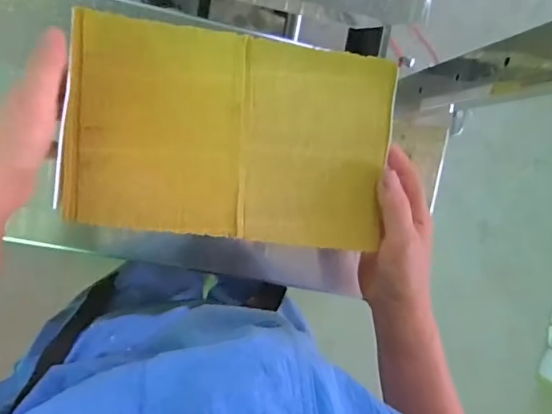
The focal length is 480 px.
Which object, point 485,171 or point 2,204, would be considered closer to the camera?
point 2,204

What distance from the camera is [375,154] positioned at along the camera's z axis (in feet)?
1.322

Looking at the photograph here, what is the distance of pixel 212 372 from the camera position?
24.2 centimetres

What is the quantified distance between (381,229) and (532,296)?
123.2 centimetres

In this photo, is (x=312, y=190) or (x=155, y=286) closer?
(x=312, y=190)

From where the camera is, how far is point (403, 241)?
393mm

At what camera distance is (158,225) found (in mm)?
380

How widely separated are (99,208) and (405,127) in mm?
325

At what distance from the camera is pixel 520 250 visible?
4.638 feet

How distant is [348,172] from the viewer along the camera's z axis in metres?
0.402

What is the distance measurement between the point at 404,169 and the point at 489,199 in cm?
110.7

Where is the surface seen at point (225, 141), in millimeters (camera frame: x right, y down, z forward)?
(-40, -52, 383)

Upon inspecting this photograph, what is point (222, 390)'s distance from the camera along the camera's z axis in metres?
0.234

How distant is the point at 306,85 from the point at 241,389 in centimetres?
24.6

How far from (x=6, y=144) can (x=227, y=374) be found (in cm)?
19.8

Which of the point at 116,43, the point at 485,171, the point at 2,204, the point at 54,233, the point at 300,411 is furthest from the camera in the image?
the point at 485,171

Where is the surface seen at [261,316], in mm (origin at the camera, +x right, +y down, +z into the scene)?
(-10, 73, 319)

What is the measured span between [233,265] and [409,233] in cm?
29.0

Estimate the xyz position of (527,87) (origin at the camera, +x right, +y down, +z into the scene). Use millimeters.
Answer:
(163, -78, 316)

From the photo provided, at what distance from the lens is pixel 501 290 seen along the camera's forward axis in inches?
57.17

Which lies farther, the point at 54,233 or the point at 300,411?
the point at 54,233

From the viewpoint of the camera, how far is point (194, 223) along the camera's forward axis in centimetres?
38.3

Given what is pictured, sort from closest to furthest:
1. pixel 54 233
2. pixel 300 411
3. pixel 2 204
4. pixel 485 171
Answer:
pixel 300 411 → pixel 2 204 → pixel 54 233 → pixel 485 171
